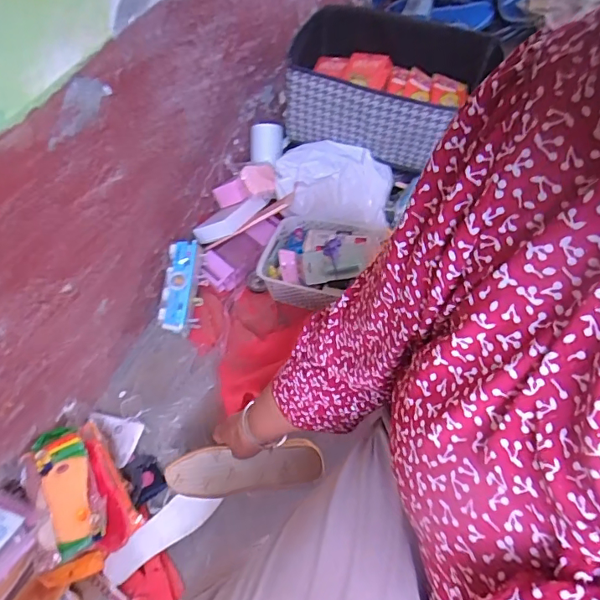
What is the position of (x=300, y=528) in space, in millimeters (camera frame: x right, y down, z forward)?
(0, 182, 381)

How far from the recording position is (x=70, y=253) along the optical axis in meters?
0.782

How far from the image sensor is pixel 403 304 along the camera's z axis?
301mm

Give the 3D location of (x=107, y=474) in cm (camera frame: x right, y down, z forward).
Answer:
(-31.7, 28.8, 79.0)

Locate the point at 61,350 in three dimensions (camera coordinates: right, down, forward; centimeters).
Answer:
(-41.1, 8.7, 82.6)

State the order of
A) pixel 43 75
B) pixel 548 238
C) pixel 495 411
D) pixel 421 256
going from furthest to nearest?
1. pixel 43 75
2. pixel 421 256
3. pixel 495 411
4. pixel 548 238

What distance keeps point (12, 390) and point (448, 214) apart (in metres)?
0.755

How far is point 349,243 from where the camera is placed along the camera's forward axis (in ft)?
3.349

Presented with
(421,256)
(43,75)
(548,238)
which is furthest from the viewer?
(43,75)

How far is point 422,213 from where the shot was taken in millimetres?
271

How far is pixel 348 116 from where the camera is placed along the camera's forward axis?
40.46 inches

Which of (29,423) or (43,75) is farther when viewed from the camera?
(29,423)

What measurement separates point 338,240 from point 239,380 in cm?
36.1

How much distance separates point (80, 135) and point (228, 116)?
0.443 meters

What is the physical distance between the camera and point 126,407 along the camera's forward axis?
92.3 cm

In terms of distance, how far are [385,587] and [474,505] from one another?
0.512ft

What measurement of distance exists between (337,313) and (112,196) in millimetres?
576

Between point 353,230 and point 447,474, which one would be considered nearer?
point 447,474

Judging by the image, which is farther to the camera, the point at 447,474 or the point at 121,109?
the point at 121,109

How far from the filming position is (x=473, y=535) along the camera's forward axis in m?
0.231

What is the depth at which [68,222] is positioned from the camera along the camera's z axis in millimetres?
757

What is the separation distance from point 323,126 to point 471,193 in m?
0.910

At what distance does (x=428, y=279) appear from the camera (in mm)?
272
